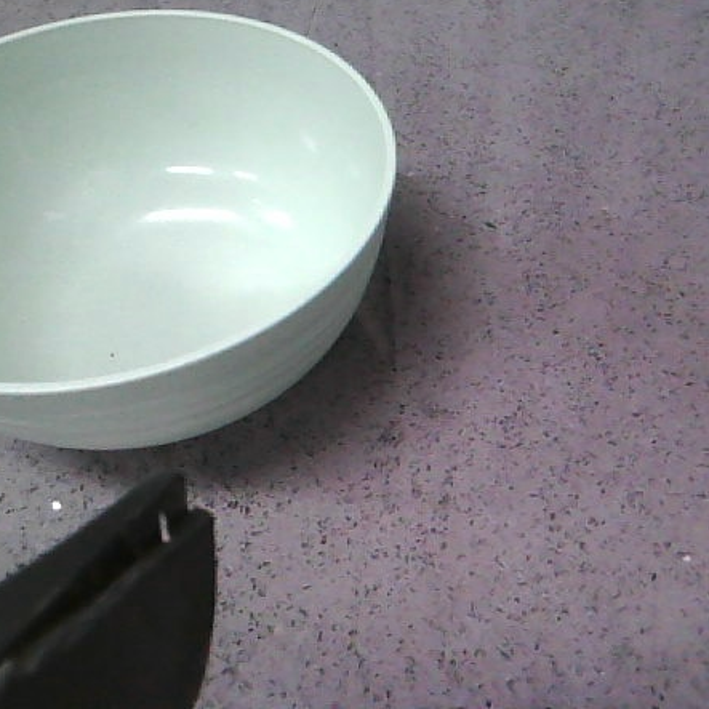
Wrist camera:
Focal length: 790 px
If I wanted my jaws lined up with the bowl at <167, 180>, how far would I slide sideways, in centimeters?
Left 13.6 centimeters.
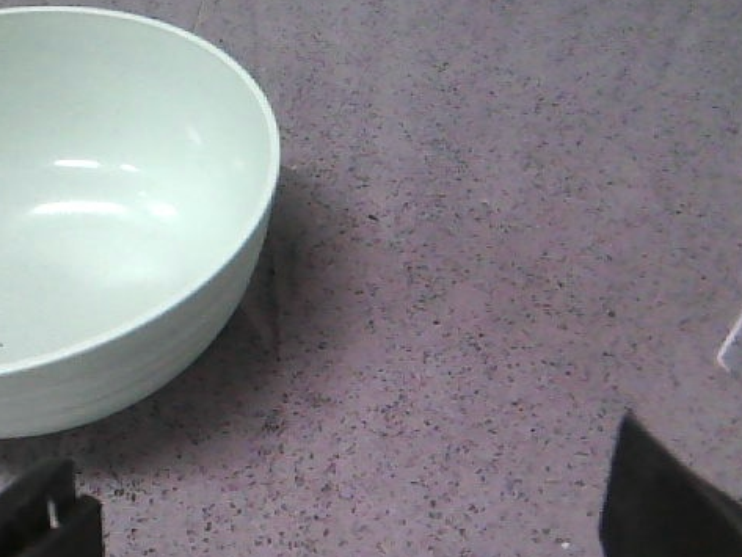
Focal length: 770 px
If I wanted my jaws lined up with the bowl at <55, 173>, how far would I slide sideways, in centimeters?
Left 13.6 centimeters.
